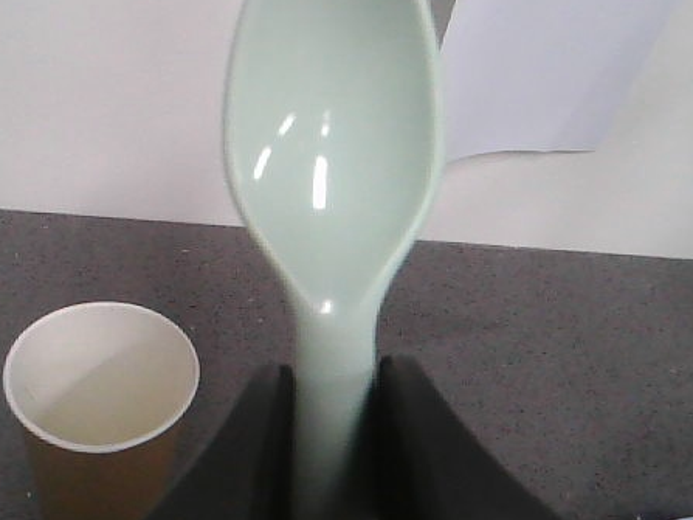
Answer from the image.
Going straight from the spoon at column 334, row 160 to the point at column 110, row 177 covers 52.6 cm.
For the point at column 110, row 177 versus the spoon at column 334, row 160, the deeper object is the point at column 110, row 177.
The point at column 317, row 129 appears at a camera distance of 12.8 cm.
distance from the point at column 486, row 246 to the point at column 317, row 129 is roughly 60.3 cm
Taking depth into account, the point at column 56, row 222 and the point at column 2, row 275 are 7.0 cm apart.
